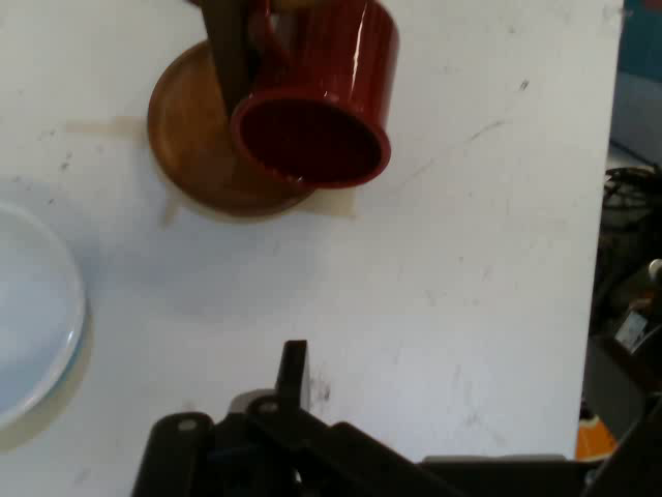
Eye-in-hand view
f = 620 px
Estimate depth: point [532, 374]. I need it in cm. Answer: Roughly 42.4cm
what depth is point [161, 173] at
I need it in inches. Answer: Roughly 18.7in
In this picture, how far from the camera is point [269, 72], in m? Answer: Roughly 0.351m
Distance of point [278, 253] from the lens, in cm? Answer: Roughly 45.2cm
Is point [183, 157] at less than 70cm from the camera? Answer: Yes
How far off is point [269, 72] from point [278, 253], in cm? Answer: Roughly 14.3cm
